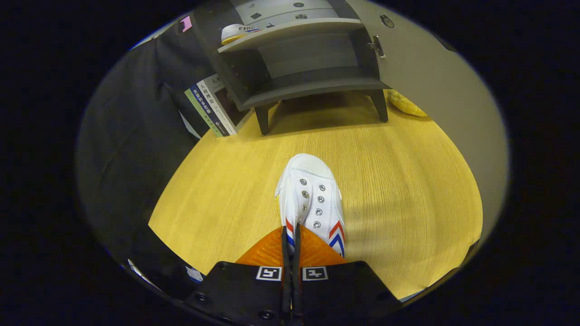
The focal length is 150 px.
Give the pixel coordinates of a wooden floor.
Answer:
(398,190)

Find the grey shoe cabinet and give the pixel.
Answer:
[298,86]

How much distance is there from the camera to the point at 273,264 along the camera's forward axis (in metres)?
0.079

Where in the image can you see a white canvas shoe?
(311, 194)

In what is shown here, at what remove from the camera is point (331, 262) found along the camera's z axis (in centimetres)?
8.0

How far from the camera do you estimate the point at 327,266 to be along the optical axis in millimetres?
69
